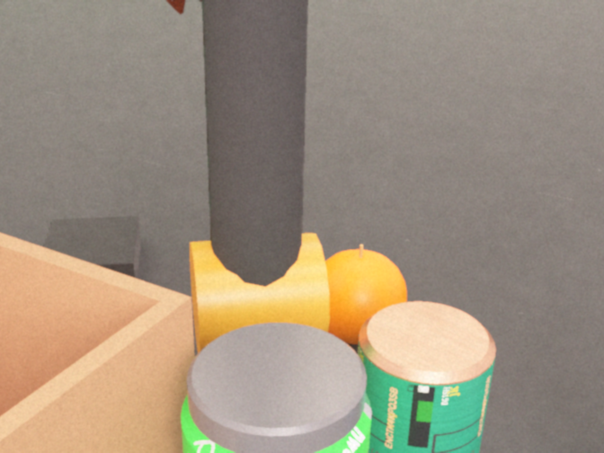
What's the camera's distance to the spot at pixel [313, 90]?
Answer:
1.19 m
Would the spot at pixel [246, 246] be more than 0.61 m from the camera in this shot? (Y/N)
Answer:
N
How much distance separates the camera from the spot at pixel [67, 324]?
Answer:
0.36 m
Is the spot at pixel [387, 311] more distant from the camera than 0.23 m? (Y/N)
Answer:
Y
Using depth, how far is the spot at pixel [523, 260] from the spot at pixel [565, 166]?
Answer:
0.27 m
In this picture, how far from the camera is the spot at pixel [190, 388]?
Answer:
0.30 m
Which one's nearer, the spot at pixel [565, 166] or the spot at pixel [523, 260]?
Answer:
The spot at pixel [523, 260]
